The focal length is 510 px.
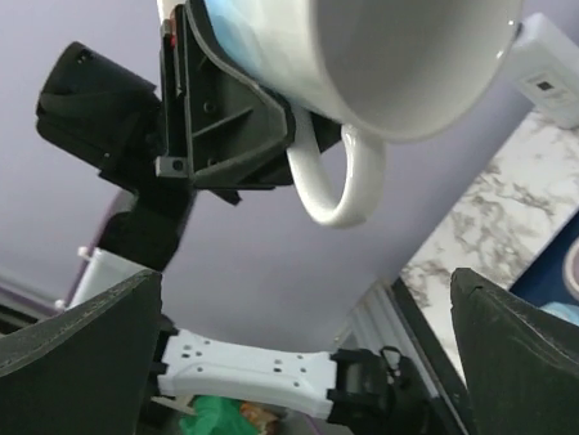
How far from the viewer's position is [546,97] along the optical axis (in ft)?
2.013

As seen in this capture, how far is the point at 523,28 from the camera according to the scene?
0.565 m

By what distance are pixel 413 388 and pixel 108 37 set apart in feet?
2.009

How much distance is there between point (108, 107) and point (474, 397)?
0.292 meters

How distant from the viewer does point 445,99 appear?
172mm

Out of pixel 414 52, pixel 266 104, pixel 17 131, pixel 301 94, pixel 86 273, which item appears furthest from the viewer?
pixel 17 131

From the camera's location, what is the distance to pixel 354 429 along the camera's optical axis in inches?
23.14

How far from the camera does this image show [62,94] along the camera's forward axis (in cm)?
33.2

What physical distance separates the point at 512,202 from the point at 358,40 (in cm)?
56.5

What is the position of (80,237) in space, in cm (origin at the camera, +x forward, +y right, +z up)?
(78.8, -31.5, -3.0)

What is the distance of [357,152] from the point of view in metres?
0.172

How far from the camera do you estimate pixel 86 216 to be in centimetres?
77.6

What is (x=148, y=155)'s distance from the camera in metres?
0.359

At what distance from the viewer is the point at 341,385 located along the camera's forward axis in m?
0.575

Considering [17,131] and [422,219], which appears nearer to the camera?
[17,131]

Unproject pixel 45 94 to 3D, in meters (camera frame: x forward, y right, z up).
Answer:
(0.332, -0.155, 0.079)

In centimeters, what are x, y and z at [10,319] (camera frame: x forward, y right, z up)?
(238.4, -126.6, -46.6)

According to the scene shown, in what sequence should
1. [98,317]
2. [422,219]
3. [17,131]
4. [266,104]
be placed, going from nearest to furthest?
[98,317] < [266,104] < [17,131] < [422,219]

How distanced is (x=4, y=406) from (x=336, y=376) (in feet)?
1.747

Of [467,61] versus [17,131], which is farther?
[17,131]

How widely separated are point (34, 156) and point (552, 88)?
2.295ft

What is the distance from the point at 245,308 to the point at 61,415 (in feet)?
2.600

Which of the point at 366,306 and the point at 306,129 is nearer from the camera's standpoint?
the point at 306,129
